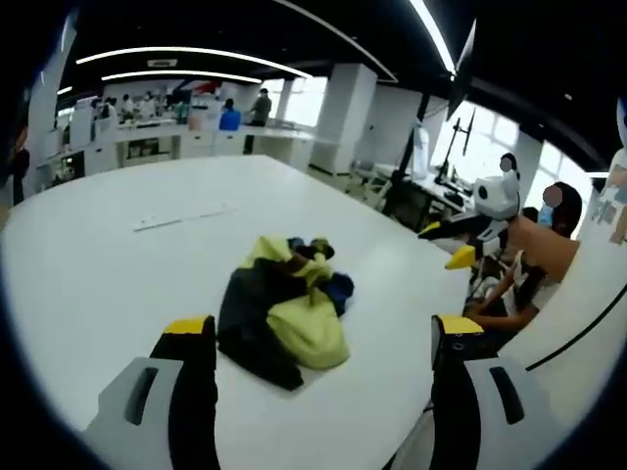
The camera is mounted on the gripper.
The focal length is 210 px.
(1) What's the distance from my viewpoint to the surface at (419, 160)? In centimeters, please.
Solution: 78.8 cm.
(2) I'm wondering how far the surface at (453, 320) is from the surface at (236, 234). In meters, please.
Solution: 0.421 m.
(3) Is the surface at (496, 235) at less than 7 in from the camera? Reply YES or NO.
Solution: NO.
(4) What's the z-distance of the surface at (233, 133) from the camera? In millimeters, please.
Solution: 2104 mm.
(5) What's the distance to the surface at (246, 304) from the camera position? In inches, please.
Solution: 9.4 in.
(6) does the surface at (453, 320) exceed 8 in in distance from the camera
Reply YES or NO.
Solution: NO.
